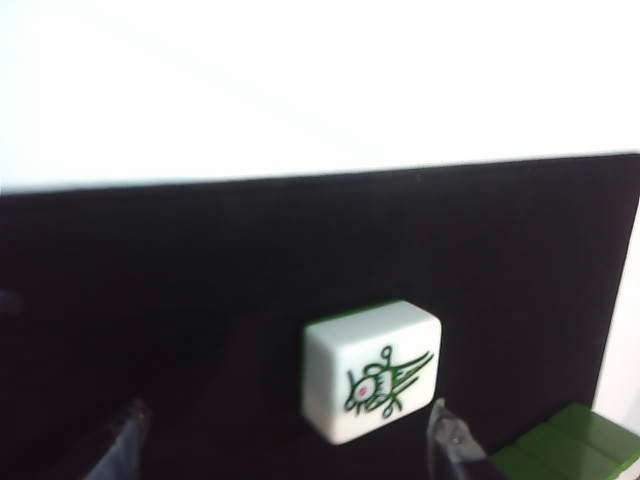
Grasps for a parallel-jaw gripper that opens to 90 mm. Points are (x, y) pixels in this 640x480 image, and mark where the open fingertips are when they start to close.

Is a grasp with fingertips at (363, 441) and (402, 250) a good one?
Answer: Yes

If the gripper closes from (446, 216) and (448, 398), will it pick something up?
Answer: No

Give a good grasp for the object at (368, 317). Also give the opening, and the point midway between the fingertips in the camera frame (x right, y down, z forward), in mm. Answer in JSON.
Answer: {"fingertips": [[364, 241], [372, 446]], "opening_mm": 83, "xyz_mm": [14, 39, 161]}

